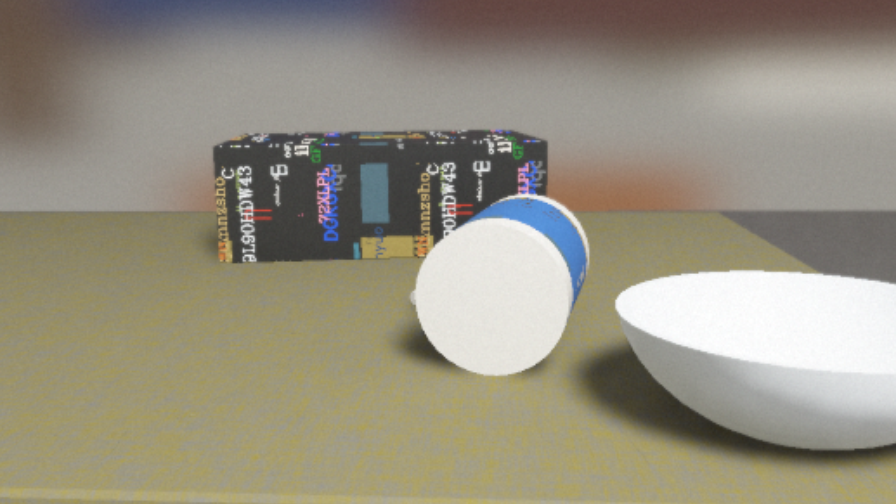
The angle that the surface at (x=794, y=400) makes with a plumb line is 28°.
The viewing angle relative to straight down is 79°.
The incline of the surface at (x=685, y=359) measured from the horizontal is 71°.
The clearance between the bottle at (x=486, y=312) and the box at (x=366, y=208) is 4.3 inches.
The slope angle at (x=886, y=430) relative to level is 48°.
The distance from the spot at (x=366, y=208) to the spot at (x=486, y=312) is 9.6 inches.
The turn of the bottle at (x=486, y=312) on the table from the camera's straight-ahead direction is 15°.
